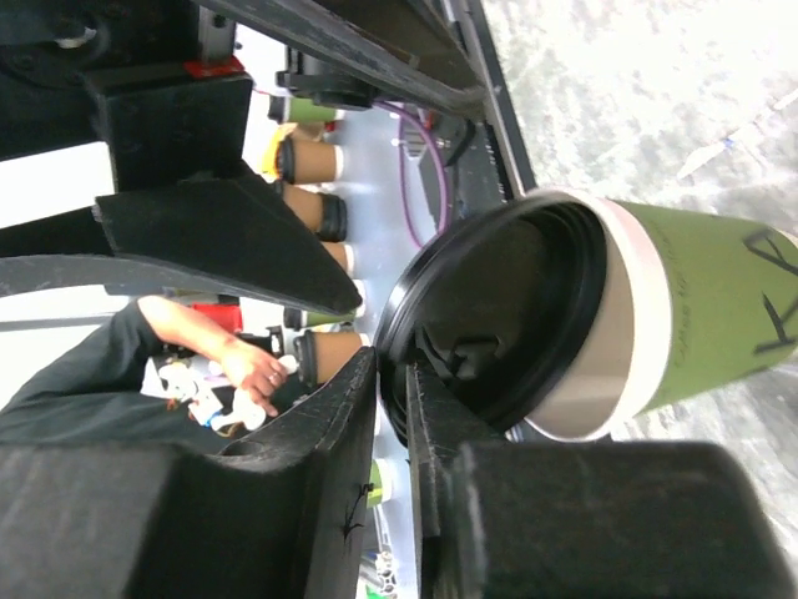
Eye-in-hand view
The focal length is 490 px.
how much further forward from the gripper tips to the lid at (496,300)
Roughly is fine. About 2 centimetres.
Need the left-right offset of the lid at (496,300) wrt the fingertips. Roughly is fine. 3 centimetres to the right, more or less.
